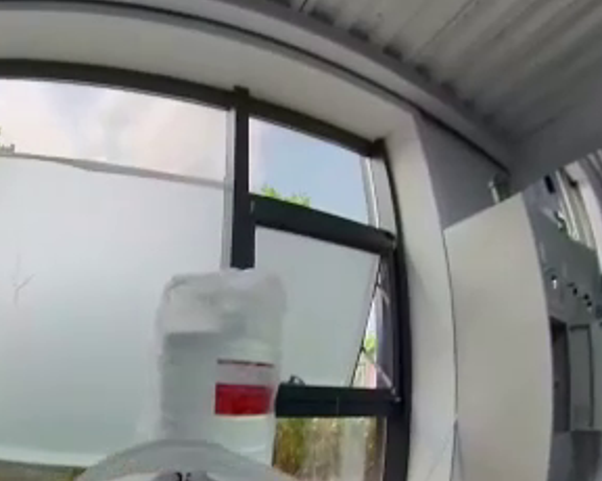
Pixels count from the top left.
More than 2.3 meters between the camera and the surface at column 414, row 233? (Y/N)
N.

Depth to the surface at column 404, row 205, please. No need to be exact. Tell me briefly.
Estimated at 1.8 meters.

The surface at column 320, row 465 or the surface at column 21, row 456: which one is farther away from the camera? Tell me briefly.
The surface at column 320, row 465 is further away.

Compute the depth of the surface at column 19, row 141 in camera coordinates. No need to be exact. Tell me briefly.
Around 1.1 meters.

